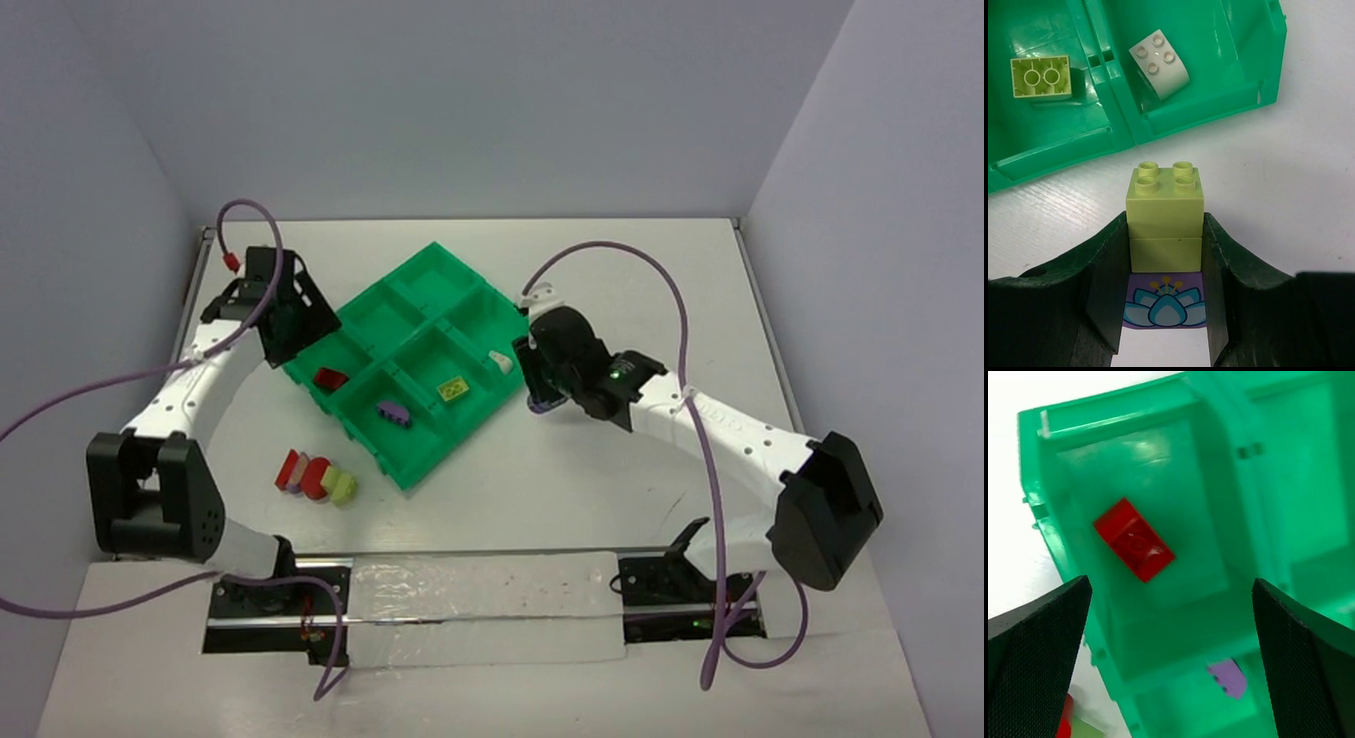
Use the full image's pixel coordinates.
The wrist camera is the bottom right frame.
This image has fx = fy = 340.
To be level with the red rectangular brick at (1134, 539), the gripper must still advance 2.9 in.
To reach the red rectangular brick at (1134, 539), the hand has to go left.
